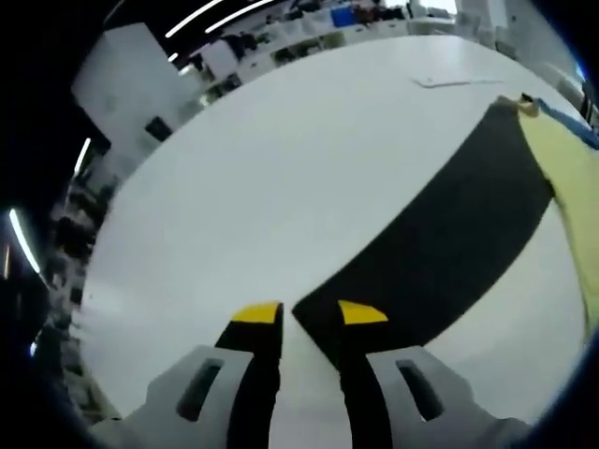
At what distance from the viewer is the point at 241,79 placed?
1589 millimetres

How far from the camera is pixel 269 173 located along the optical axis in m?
0.258

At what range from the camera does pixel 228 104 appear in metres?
0.582

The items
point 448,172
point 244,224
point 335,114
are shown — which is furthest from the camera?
point 335,114

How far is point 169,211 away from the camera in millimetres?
325

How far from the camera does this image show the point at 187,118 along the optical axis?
6.283 ft

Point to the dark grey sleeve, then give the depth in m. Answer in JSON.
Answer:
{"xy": [449, 243], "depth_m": 0.129}

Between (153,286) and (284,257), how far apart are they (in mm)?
242

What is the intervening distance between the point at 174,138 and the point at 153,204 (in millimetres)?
474

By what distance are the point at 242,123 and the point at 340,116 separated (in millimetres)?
243

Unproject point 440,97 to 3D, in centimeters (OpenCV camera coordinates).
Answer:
(22.0, -20.0, 22.6)

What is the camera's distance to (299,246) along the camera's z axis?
0.183 m

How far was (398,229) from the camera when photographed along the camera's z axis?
0.507ft

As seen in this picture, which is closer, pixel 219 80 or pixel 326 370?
pixel 326 370

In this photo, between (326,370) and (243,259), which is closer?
(326,370)

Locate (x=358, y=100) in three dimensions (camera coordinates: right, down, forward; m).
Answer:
(0.088, -0.200, 0.285)

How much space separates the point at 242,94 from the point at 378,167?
2.051 feet

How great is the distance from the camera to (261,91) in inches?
20.25
